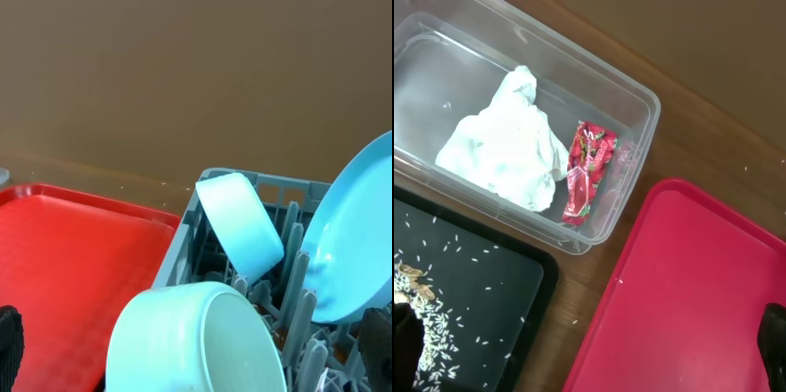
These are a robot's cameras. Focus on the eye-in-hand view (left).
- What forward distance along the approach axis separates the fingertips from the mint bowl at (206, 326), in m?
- about 0.060 meters
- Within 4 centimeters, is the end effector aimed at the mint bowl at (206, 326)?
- no
